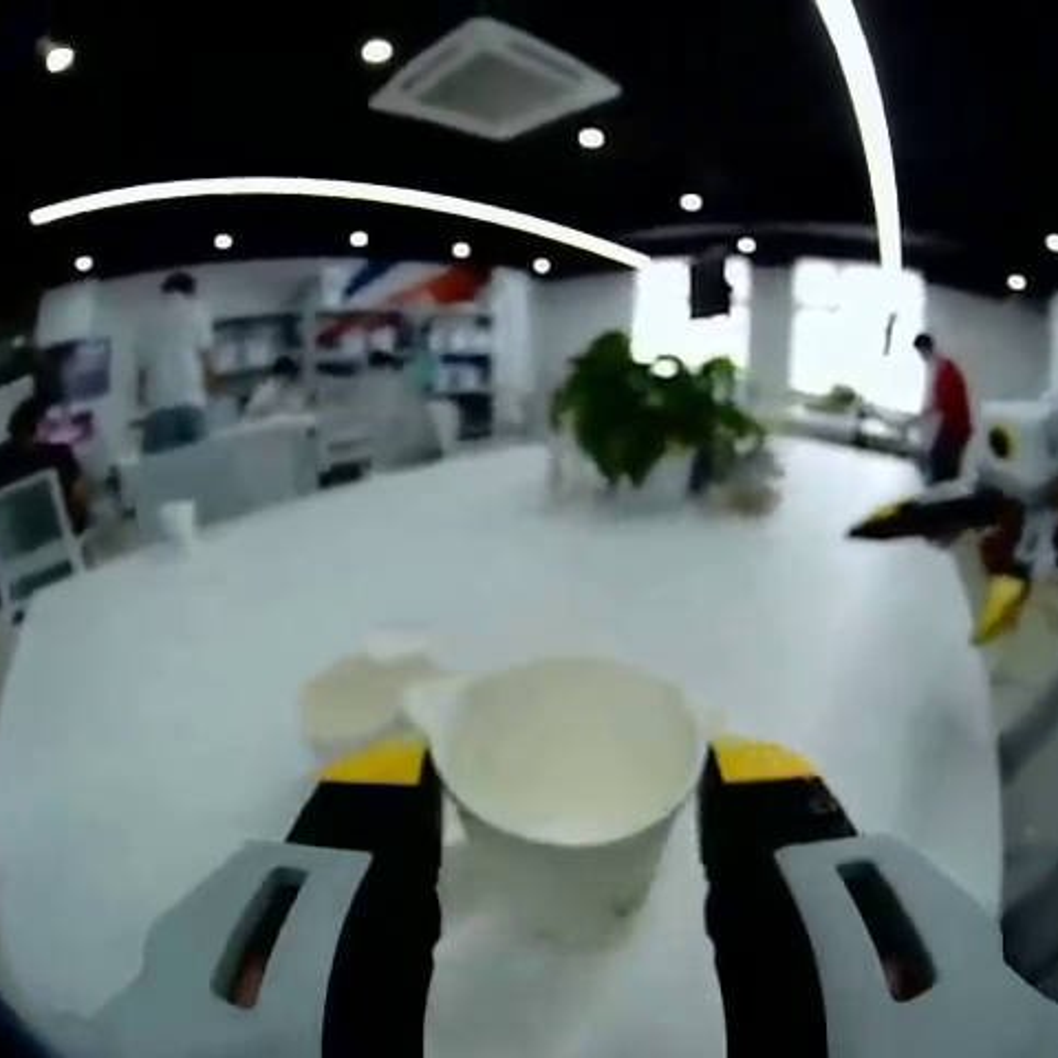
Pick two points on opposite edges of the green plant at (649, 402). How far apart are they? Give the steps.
Real span ≈ 32.2 cm
Edges: (593, 343), (716, 471)
Span in pixels = √((716 - 593)² + (471 - 343)²) = 178 px
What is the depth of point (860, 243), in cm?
345.2
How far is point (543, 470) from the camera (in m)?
1.108
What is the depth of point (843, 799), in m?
0.242
